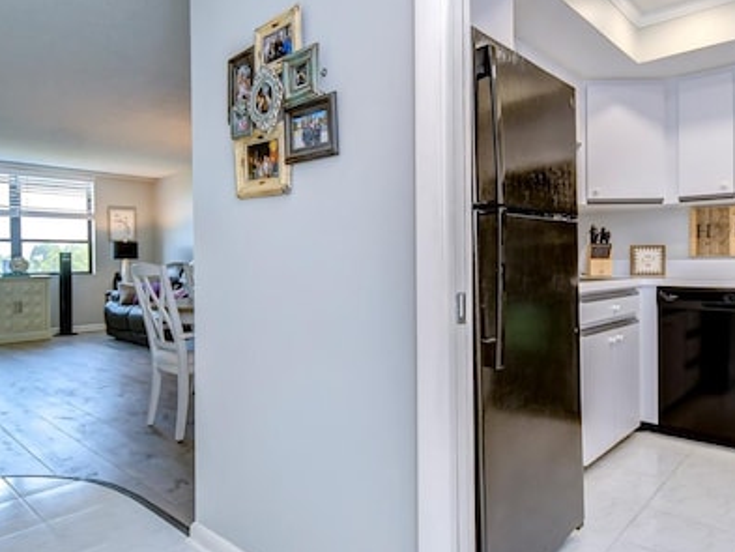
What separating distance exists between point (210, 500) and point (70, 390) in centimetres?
296

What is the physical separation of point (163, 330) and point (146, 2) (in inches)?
79.6

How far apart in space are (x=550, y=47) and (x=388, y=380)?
2260 mm

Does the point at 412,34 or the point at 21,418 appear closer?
the point at 412,34

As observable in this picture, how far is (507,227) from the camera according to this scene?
1641 millimetres

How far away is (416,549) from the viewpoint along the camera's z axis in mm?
1410

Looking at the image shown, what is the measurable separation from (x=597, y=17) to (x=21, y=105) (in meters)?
4.61

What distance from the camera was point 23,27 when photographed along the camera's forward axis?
3.08 m

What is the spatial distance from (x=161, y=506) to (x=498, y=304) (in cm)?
179

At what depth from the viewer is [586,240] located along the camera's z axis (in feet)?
12.5

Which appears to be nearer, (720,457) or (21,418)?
(720,457)

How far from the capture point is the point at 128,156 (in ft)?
22.4

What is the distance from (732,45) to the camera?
2.82m

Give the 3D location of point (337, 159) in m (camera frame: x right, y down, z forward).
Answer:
(-0.08, -0.34, 1.53)

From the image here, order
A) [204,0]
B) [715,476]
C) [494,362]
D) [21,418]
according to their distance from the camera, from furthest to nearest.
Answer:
[21,418], [715,476], [204,0], [494,362]

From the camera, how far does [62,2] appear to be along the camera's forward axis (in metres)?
2.80

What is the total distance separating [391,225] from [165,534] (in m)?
1.64

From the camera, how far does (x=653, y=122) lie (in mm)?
3359

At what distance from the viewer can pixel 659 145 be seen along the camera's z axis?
11.0 feet

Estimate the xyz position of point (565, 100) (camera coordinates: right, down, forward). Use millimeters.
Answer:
(748, -667, 1984)

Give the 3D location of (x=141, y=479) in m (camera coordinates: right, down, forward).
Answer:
(-1.09, 0.98, 2.70)

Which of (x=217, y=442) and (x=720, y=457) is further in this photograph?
(x=720, y=457)

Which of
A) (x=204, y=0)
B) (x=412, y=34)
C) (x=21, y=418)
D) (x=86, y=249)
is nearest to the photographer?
(x=412, y=34)
